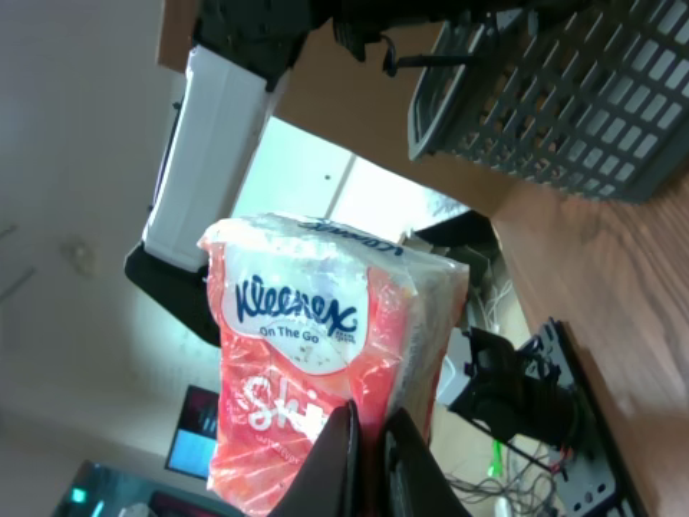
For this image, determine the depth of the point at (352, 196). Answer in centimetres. Estimated at 254.5 centimetres.
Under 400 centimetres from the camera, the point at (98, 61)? yes
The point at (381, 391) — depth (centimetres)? I'd estimate 8.8 centimetres.
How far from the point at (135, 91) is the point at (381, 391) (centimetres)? approx 276.2 centimetres
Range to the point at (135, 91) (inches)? Around 97.0 inches.
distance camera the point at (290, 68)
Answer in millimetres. The point at (290, 68) sits about 290 millimetres away.
